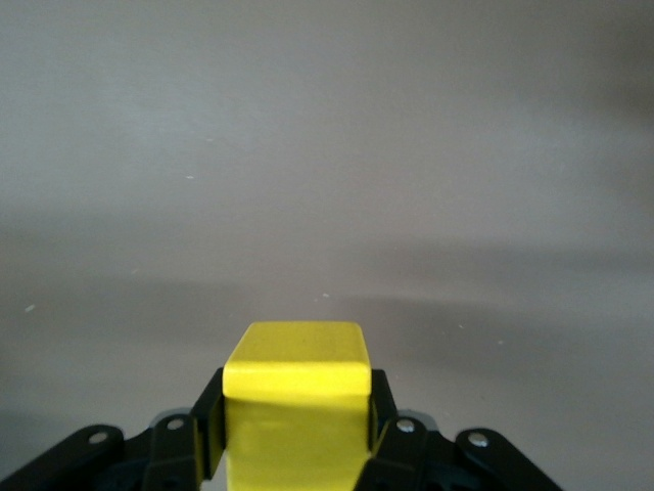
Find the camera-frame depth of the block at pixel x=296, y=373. Maybe 14.0 cm.
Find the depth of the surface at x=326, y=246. Maybe 32.2 cm.
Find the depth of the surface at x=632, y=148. Maybe 29.6 cm.
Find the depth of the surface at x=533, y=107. Maybe 29.5 cm.
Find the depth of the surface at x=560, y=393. Maybe 33.5 cm.
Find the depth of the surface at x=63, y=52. Maybe 30.6 cm.
